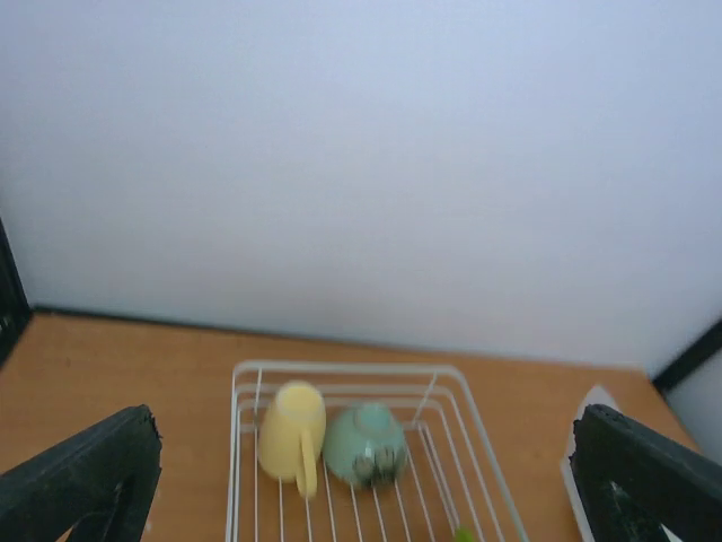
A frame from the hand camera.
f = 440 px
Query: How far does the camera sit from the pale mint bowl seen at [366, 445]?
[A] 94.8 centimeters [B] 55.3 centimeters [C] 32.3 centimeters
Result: [B] 55.3 centimeters
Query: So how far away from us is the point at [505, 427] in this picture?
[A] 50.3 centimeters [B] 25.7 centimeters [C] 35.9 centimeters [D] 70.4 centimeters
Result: [D] 70.4 centimeters
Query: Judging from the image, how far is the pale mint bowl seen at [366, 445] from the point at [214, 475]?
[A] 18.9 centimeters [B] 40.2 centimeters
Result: [A] 18.9 centimeters
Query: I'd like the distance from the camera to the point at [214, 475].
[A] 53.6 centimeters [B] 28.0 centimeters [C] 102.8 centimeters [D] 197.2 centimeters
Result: [A] 53.6 centimeters
